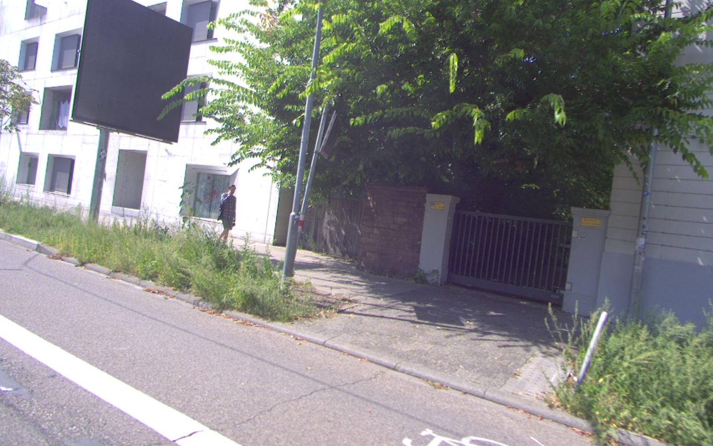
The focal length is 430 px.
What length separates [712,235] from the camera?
7.09 m

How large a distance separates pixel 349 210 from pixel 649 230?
28.6 feet

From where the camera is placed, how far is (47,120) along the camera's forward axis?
26969 millimetres

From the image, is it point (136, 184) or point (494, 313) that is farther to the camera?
point (136, 184)

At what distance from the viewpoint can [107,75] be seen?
421 inches

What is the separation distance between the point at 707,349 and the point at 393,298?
5002 millimetres

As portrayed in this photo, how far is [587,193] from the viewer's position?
69.0 ft

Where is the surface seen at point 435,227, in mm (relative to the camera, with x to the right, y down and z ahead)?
(1845, 96, 9949)

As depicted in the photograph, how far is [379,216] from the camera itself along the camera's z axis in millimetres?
10835

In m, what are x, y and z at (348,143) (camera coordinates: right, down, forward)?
(-0.16, -1.63, 9.33)

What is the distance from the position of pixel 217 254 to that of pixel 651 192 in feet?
25.9

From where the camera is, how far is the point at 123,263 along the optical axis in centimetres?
821

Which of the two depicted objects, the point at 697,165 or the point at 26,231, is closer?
the point at 697,165

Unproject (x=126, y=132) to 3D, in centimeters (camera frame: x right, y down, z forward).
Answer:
(-579, -221, 1130)

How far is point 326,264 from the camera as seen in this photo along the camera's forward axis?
1163cm

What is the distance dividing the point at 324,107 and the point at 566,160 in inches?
158

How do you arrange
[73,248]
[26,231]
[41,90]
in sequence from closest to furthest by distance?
1. [73,248]
2. [26,231]
3. [41,90]

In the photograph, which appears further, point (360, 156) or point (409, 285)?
point (409, 285)

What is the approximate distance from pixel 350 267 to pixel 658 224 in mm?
7046

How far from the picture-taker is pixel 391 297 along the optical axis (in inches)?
324

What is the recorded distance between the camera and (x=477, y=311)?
7.84 meters

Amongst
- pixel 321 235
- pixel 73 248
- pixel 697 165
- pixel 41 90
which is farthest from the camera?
pixel 41 90

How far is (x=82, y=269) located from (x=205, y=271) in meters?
3.48
